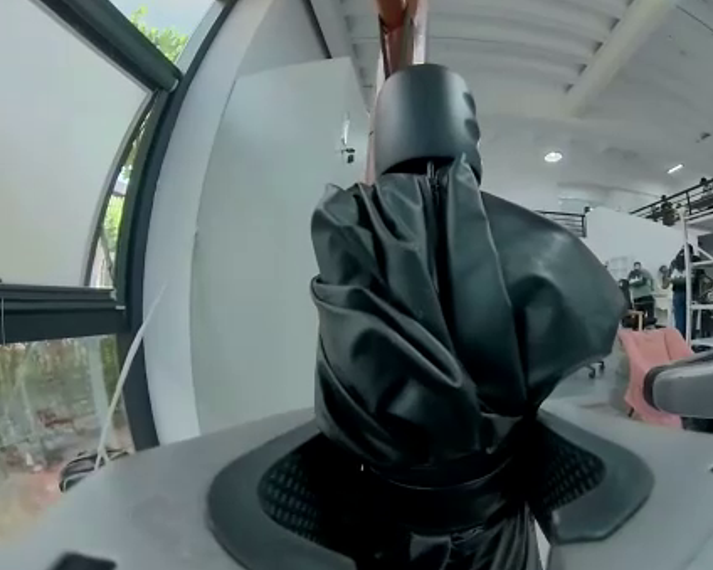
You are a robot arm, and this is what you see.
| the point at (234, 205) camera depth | 68.8cm |
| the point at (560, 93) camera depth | 136.5cm |
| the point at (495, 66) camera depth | 135.1cm |
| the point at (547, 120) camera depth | 149.9cm |
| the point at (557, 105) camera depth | 141.8cm |
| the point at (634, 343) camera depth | 121.9cm |
